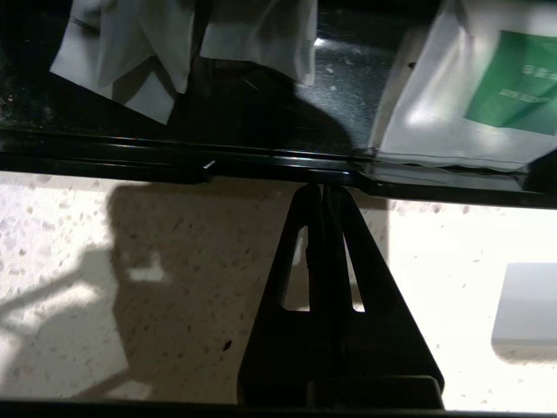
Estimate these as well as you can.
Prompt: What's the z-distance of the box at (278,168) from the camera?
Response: I'd estimate 13.4 centimetres.

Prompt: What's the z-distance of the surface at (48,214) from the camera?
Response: I'd estimate 15.4 centimetres.

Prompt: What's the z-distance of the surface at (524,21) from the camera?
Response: I'd estimate 12.0 centimetres.

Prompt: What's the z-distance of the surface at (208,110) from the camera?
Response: I'd estimate 13.8 centimetres.

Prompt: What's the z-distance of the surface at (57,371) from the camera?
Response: I'd estimate 17.1 centimetres.

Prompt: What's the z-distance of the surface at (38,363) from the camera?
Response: I'd estimate 16.9 centimetres.

